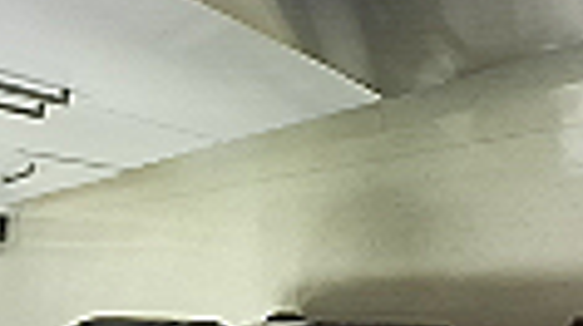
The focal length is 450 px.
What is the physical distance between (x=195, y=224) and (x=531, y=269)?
917mm

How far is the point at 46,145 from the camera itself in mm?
1178

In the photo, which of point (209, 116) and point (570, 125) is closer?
point (570, 125)

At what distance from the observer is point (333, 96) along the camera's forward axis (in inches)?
34.23

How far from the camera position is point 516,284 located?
77.5cm

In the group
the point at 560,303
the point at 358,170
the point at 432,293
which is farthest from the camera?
the point at 358,170

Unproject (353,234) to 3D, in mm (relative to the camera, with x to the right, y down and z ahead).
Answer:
(137, 159, 985)

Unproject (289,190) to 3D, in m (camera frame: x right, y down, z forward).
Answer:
(-0.006, 0.069, 1.129)

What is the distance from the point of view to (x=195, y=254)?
133.0 centimetres

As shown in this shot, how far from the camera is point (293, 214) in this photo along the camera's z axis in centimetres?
110.5

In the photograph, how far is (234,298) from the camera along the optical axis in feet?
3.916

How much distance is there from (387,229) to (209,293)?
0.590m

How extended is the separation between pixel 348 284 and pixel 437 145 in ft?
1.151

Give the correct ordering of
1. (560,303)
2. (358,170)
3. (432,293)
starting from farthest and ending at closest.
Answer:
(358,170), (432,293), (560,303)

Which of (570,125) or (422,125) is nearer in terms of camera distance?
(570,125)

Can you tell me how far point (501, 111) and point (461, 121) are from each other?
7.2 cm

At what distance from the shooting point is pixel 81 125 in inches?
40.27

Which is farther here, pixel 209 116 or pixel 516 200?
pixel 209 116

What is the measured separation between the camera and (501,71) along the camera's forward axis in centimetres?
83.9

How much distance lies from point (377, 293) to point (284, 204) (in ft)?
1.096

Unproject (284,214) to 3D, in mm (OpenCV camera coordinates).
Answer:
(-18, 132, 1128)

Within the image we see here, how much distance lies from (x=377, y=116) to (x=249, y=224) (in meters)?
0.458

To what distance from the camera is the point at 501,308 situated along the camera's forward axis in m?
0.779
